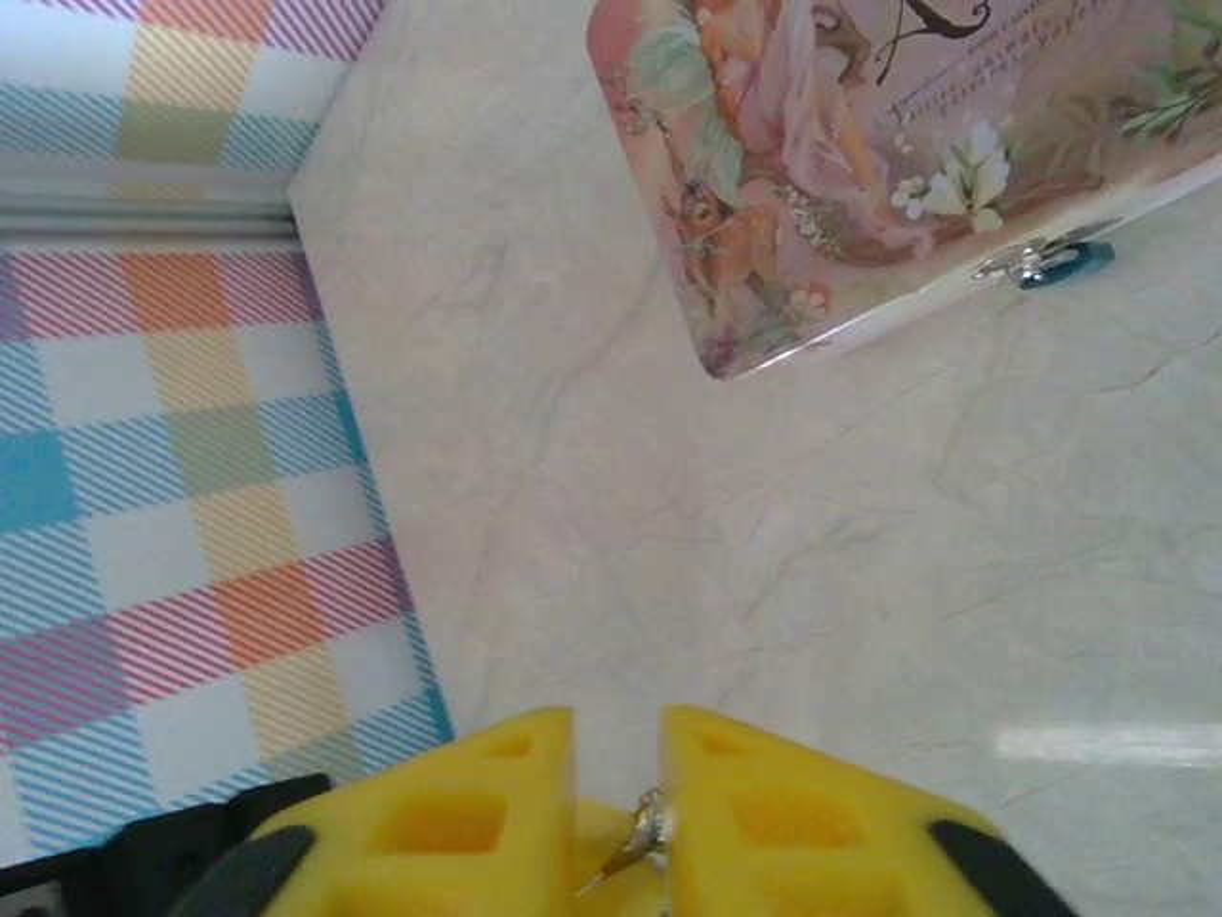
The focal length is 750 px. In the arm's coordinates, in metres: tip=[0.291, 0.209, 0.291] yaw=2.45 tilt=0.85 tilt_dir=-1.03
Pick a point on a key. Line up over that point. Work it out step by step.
Key: at (648, 837)
Going straight down, the gripper lands at: (1156, 442)
Offset right in the picture: about 0.001 m
Offset up in the picture: about -0.014 m
Picture right, in the arm's axes = (cos(yaw), sin(yaw)) = (cos(2.45), sin(2.45)) = (-0.770, 0.638)
Picture up, in the arm's axes = (-sin(yaw), cos(yaw)) = (-0.638, -0.770)
Move = offset right * picture right + offset up * picture up = 0.001 * (-0.770, 0.638) + (-0.014) * (-0.638, -0.770) = (0.008, 0.011) m
New position = tip + move = (0.291, 0.209) + (0.008, 0.011) = (0.299, 0.220) m
Length of the move = sqrt(0.008^2 + 0.011^2) = 0.014 m
Already lined up (within 0.02 m)? 0.014 < 0.02, so yes
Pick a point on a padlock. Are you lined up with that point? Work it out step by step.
Padlock: at (1064, 260)
Going straight down, the gripper lands at: (1156, 442)
Offset right in the picture: about -0.023 m
Offset up in the picture: about 0.065 m
Picture right, in the arm's axes = (cos(yaw), sin(yaw)) = (cos(2.45), sin(2.45)) = (-0.770, 0.638)
Picture up, in the arm's axes = (-sin(yaw), cos(yaw)) = (-0.638, -0.770)
Move = offset right * picture right + offset up * picture up = -0.023 * (-0.770, 0.638) + 0.065 * (-0.638, -0.770) = (-0.024, -0.065) m
New position = tip + move = (0.291, 0.209) + (-0.024, -0.065) = (0.267, 0.144) m
Length of the move = sqrt((-0.024)^2 + (-0.065)^2) = 0.069 m
Lined up (within 0.02 m)? 0.069 >= 0.02, so no
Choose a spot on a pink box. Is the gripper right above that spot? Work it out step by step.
Pink box: at (860, 155)
Going straight down, the gripper lands at: (1156, 442)
Offset right in the picture: about -0.078 m
Offset up in the picture: about 0.102 m
Picture right, in the arm's axes = (cos(yaw), sin(yaw)) = (cos(2.45), sin(2.45)) = (-0.770, 0.638)
Picture up, in the arm's axes = (-sin(yaw), cos(yaw)) = (-0.638, -0.770)
Move = offset right * picture right + offset up * picture up = -0.078 * (-0.770, 0.638) + 0.102 * (-0.638, -0.770) = (-0.005, -0.128) m
New position = tip + move = (0.291, 0.209) + (-0.005, -0.128) = (0.286, 0.081) m
Length of the move = sqrt((-0.005)^2 + (-0.128)^2) = 0.128 m
Lined up (within 0.02 m)? 0.128 >= 0.02, so no
